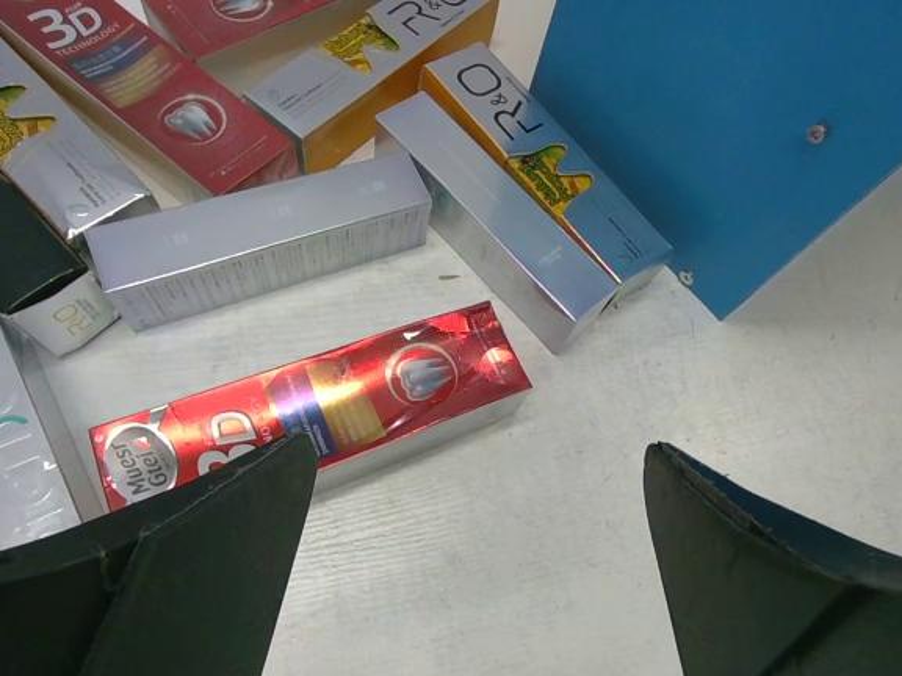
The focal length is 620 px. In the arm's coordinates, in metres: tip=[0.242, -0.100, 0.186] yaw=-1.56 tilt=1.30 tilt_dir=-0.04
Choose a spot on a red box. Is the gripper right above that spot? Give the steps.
Red box: pixel (378, 399)
Going straight down, the gripper lands at: (420, 551)
Error right in the image: about -0.027 m
Error up in the image: about 0.063 m
Image right, in the arm's axes = (cos(yaw), sin(yaw)) = (cos(-1.56), sin(-1.56)) = (0.011, -1.000)
Image up, in the arm's axes = (-sin(yaw), cos(yaw)) = (1.000, 0.011)
Move = error right * image right + error up * image up = -0.027 * (0.011, -1.000) + 0.063 * (1.000, 0.011) = (0.063, 0.028) m
Target = tip + move = (0.242, -0.100) + (0.063, 0.028) = (0.305, -0.072) m
Length of the move = sqrt(0.063^2 + 0.028^2) = 0.069 m
Lined up (within 0.02 m)? 0.069 >= 0.02, so no
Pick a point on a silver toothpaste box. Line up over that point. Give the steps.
Silver toothpaste box: pixel (492, 222)
Going straight down, the gripper lands at: (420, 551)
Error right in the image: about 0.024 m
Error up in the image: about 0.171 m
Image right, in the arm's axes = (cos(yaw), sin(yaw)) = (cos(-1.56), sin(-1.56)) = (0.011, -1.000)
Image up, in the arm's axes = (-sin(yaw), cos(yaw)) = (1.000, 0.011)
Move = error right * image right + error up * image up = 0.024 * (0.011, -1.000) + 0.171 * (1.000, 0.011) = (0.171, -0.022) m
Target = tip + move = (0.242, -0.100) + (0.171, -0.022) = (0.413, -0.122) m
Length of the move = sqrt(0.171^2 + (-0.022)^2) = 0.172 m
Lined up to begin with (within 0.02 m)? 0.172 >= 0.02, so no
